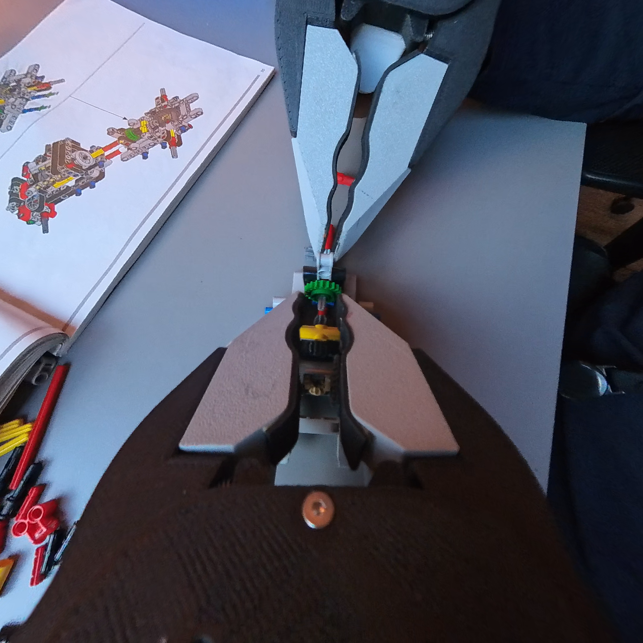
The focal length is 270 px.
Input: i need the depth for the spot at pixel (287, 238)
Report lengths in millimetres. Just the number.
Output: 191
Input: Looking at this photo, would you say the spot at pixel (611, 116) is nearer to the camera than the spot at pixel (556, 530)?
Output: No.
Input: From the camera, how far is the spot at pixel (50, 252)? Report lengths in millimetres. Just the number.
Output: 175
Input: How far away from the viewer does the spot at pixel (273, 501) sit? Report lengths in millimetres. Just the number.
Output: 51
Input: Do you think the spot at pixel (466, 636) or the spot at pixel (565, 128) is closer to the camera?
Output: spot at pixel (466, 636)
